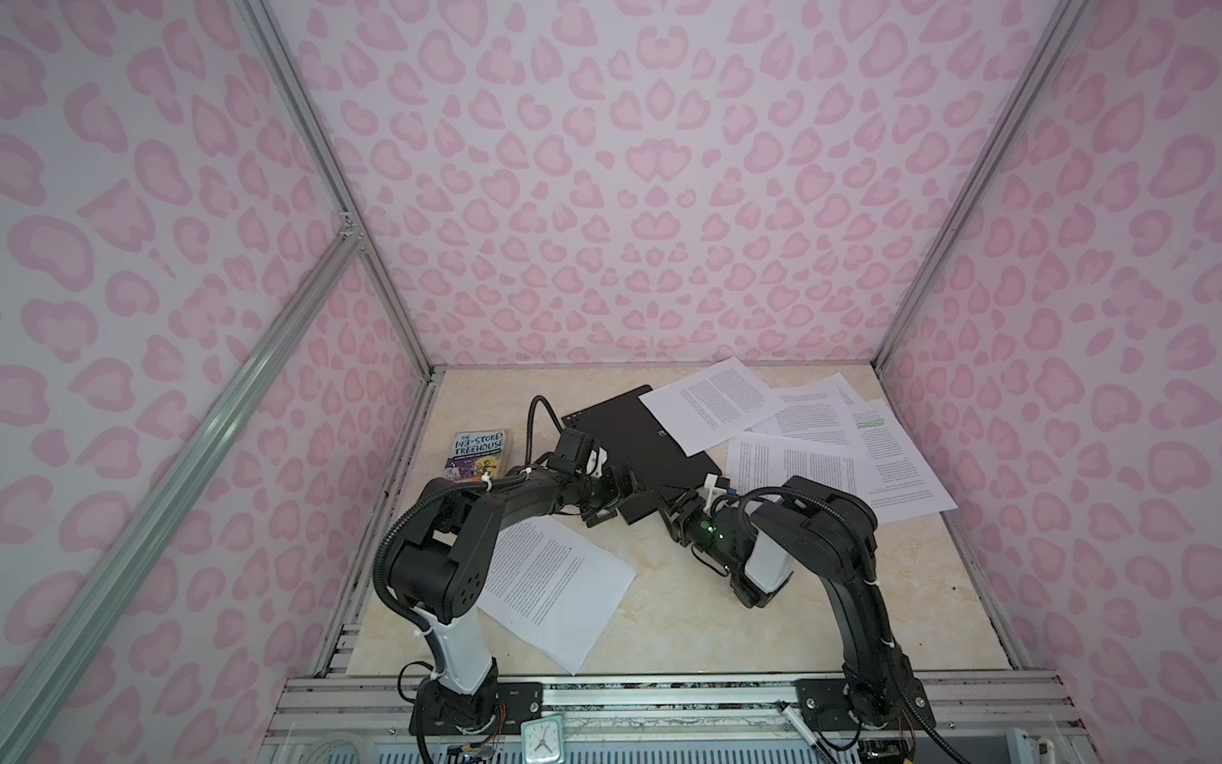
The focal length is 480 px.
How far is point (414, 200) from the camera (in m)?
0.934
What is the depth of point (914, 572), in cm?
89.1
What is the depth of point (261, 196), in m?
0.736
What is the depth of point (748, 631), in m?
0.827
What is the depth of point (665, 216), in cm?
97.2
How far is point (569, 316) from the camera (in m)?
1.155
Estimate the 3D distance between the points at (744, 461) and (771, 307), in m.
0.382
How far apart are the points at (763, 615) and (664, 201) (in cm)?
80.5
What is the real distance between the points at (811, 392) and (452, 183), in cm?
91.9
